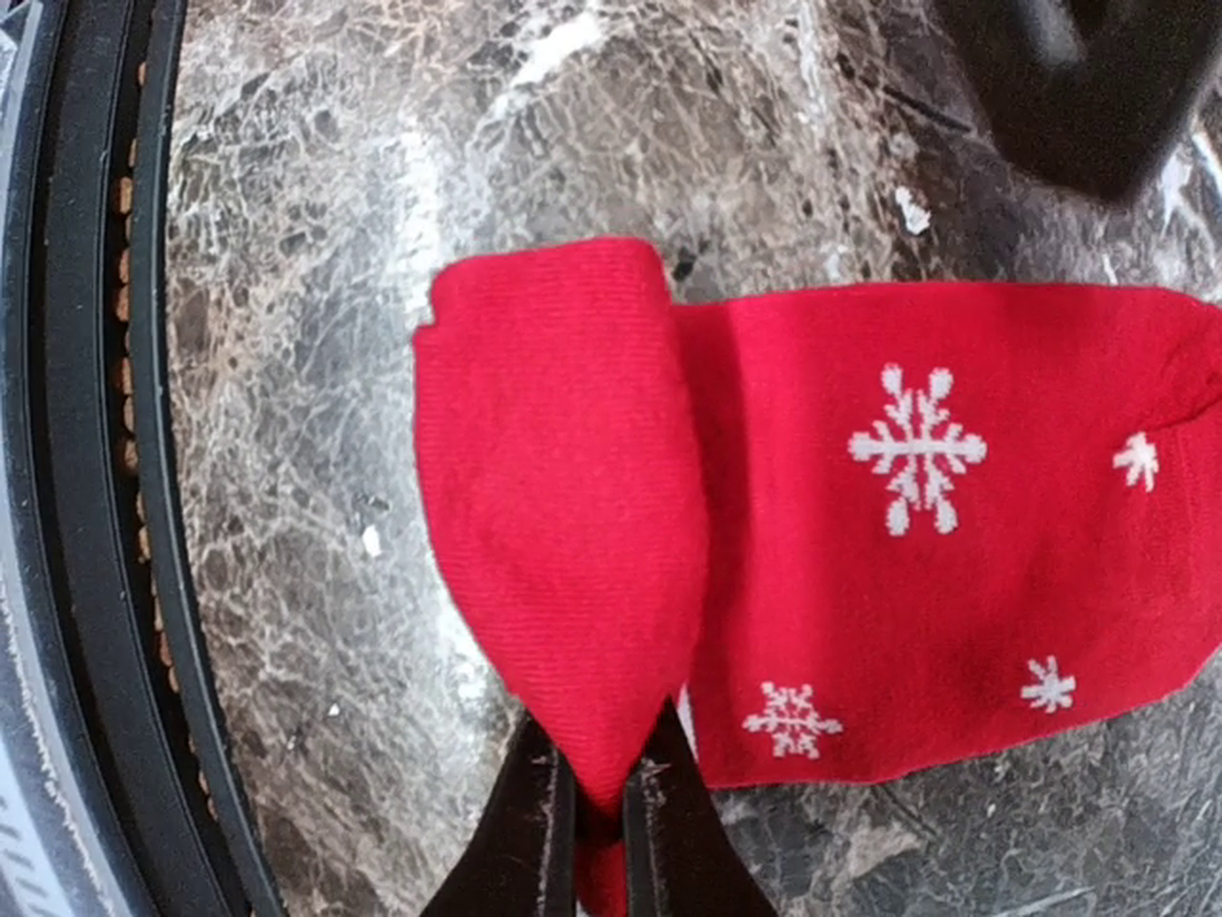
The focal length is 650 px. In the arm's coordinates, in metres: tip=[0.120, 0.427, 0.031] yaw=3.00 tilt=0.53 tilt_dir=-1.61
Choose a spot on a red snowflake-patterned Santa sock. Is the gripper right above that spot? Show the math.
Red snowflake-patterned Santa sock: at (927, 505)
Spot straight below the gripper: (609, 637)
Gap right in the picture ≈ 0.047 m
Gap up in the picture ≈ 0.022 m
Picture right, in the arm's axes = (cos(yaw), sin(yaw)) = (cos(3.00), sin(3.00)) = (-0.990, 0.141)
Picture up, in the arm's axes = (-sin(yaw), cos(yaw)) = (-0.141, -0.990)
Move = gap right · picture right + gap up · picture up = 0.047 · (-0.990, 0.141) + 0.022 · (-0.141, -0.990) = (-0.050, -0.015) m
Target = tip + move = (0.120, 0.427) + (-0.050, -0.015) = (0.070, 0.412) m
Distance to move = √((-0.050)² + (-0.015)²) = 0.052 m
Lined up (within 0.02 m)? 0.052 ≥ 0.02, so no
